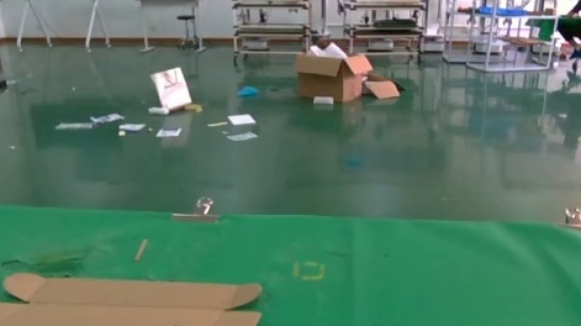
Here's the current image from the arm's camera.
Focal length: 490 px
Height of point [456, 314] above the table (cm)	0.0
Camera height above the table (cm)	34.5
